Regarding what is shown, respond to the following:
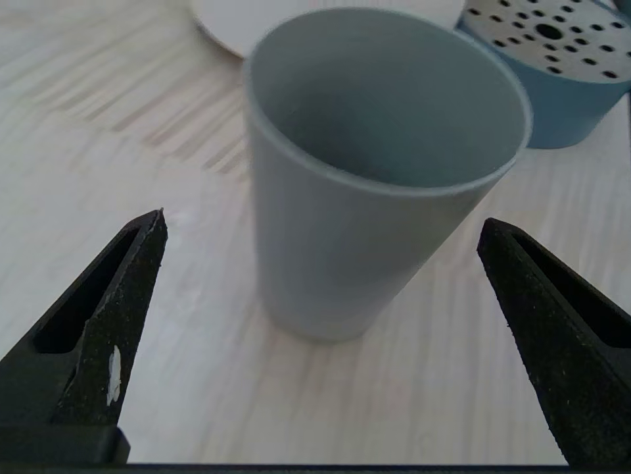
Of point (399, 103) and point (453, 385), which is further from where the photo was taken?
point (453, 385)

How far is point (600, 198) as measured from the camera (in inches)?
11.36

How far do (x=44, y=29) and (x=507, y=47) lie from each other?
34.1 cm

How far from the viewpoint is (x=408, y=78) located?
0.164 meters

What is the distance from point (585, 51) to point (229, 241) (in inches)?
10.03

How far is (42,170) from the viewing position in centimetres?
24.5

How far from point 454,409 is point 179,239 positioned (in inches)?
6.38

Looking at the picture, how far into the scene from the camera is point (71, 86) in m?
0.289

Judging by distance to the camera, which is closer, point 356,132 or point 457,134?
point 457,134

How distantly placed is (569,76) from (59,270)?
0.311m

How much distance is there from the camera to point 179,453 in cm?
17.1

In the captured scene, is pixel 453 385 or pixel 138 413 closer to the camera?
pixel 138 413

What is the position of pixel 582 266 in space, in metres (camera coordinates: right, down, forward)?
(0.153, 0.017, 0.256)

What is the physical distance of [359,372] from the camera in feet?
0.666

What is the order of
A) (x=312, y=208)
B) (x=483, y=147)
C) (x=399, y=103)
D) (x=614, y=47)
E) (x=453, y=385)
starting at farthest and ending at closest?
1. (x=614, y=47)
2. (x=453, y=385)
3. (x=399, y=103)
4. (x=483, y=147)
5. (x=312, y=208)

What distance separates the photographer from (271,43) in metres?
0.143

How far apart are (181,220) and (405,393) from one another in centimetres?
14.7

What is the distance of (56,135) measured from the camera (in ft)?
0.858

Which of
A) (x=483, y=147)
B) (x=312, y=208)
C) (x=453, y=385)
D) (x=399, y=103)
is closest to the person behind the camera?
(x=312, y=208)

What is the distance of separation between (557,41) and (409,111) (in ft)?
0.622

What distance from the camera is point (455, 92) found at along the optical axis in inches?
6.11

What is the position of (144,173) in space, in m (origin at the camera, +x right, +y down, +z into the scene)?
(-0.104, -0.039, 0.253)

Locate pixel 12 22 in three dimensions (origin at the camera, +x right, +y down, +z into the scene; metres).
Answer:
(-0.242, -0.171, 0.324)
